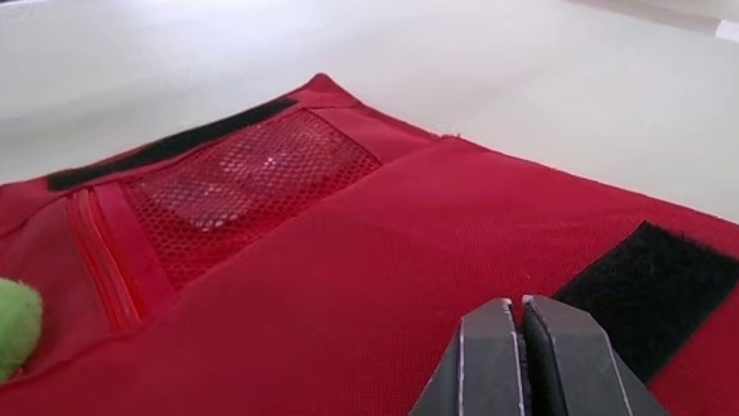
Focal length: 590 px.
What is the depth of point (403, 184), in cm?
19.7
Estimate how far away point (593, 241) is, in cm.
14.7
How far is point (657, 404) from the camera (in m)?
0.067
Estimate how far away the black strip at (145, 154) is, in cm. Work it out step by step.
Actual size: about 12.4 cm
Edge pixels: (48, 187), (295, 104)
Size in pixels = sqrt((295 - 48)^2 + (187 - 104)^2) = 261 px
Distance from the camera = focal length * actual size / size in pixels = 590 * 12.4 / 261 = 28.0 cm
